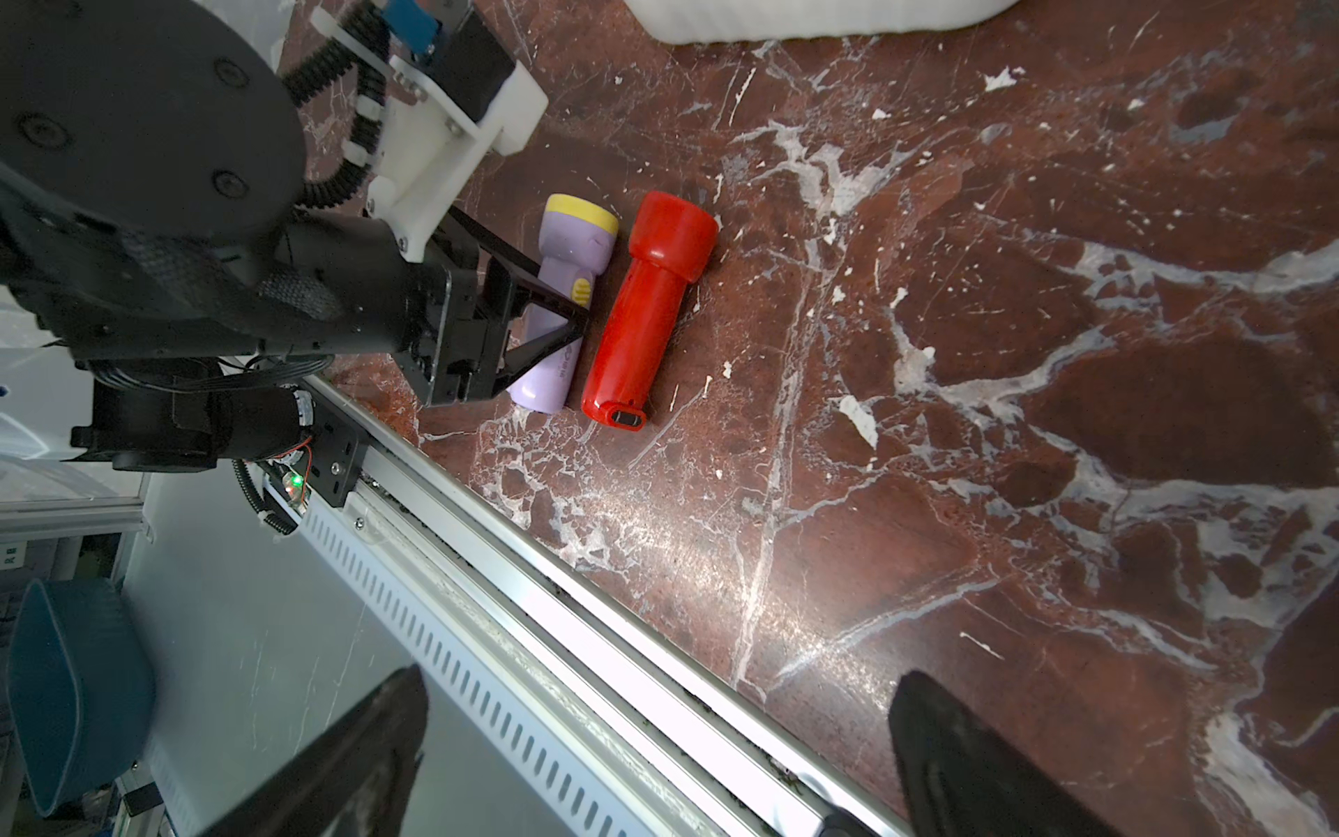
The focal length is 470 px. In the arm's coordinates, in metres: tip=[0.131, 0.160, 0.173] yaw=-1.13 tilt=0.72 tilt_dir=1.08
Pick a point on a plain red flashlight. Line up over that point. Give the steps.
Plain red flashlight: at (671, 239)
Going straight down, the gripper lands at: (806, 556)
Offset right in the picture ≈ -0.057 m
Offset up in the picture ≈ 0.153 m
Picture right, in the arm's axes = (cos(yaw), sin(yaw)) = (cos(-1.13), sin(-1.13)) = (0.427, -0.904)
Picture up, in the arm's axes = (-sin(yaw), cos(yaw)) = (0.904, 0.427)
Move = offset right · picture right + offset up · picture up = -0.057 · (0.427, -0.904) + 0.153 · (0.904, 0.427) = (0.114, 0.117) m
New position = tip + move = (0.131, 0.160) + (0.114, 0.117) = (0.245, 0.277) m
Distance to move = √(0.114² + 0.117²) = 0.163 m
Lined up before moving (within 0.02 m)? 0.163 ≥ 0.02, so no
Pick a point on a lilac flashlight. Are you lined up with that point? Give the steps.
Lilac flashlight: at (579, 231)
Going straight down, the gripper lands at: (806, 556)
Offset right in the picture ≈ -0.116 m
Offset up in the picture ≈ 0.170 m
Picture right, in the arm's axes = (cos(yaw), sin(yaw)) = (cos(-1.13), sin(-1.13)) = (0.427, -0.904)
Picture up, in the arm's axes = (-sin(yaw), cos(yaw)) = (0.904, 0.427)
Move = offset right · picture right + offset up · picture up = -0.116 · (0.427, -0.904) + 0.170 · (0.904, 0.427) = (0.104, 0.177) m
New position = tip + move = (0.131, 0.160) + (0.104, 0.177) = (0.235, 0.337) m
Distance to move = √(0.104² + 0.177²) = 0.205 m
Lined up (within 0.02 m)? 0.205 ≥ 0.02, so no
